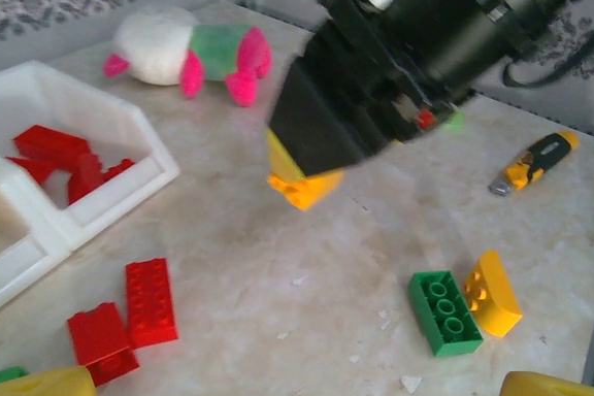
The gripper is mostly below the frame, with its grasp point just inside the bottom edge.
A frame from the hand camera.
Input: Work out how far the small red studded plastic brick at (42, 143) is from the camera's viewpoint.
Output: ~39.3 cm
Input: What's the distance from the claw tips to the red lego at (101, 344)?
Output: ~20.4 cm
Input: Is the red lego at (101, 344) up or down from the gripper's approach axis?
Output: down
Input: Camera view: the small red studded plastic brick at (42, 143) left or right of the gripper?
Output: left
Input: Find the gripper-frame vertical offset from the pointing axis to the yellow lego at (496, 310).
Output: 10.5 cm down
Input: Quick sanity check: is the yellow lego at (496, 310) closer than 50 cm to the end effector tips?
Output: yes
